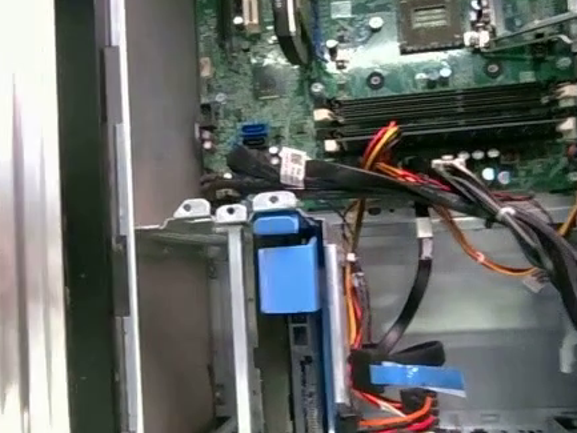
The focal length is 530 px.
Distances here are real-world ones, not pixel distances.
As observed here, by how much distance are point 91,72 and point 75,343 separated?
0.346 ft

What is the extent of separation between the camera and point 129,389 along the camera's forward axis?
0.205 metres

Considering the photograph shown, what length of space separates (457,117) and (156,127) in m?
0.185

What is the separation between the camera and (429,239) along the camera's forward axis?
0.292 metres

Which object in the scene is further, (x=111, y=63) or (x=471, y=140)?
(x=471, y=140)

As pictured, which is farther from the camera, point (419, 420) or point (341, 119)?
point (341, 119)

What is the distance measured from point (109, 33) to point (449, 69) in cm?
21.2

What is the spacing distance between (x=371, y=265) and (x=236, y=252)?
0.533ft

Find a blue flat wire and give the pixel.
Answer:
(420,377)

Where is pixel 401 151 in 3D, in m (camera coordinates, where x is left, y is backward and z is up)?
(-0.073, -0.340, 0.042)

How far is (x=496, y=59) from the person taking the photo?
0.339 metres

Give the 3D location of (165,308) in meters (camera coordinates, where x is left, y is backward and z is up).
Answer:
(0.067, -0.292, -0.051)

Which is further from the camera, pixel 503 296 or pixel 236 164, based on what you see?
pixel 503 296

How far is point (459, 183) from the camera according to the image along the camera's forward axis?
0.288 metres

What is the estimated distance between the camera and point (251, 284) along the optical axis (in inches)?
8.58

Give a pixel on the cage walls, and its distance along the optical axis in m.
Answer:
(236, 324), 0.213 m

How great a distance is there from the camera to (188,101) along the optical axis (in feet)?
1.153

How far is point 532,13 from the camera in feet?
1.093

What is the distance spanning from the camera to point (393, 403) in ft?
0.690
